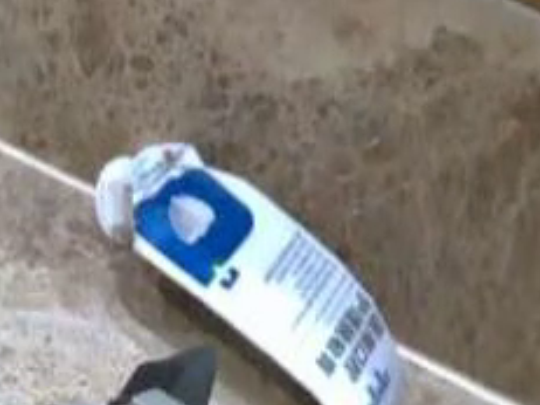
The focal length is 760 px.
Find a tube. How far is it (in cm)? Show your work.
Location: (241, 256)
Edges: (230, 327), (312, 234)
Size in pixels = sqrt((312 - 230)^2 + (327 - 234)^2) = 124 px
Real size ≈ 4.8 cm
Distance from the camera = focal length * real size / size in pixels = 760 * 4.8 / 124 = 29.4 cm
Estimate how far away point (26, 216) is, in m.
0.322
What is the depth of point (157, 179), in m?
0.306
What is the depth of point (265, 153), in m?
0.324
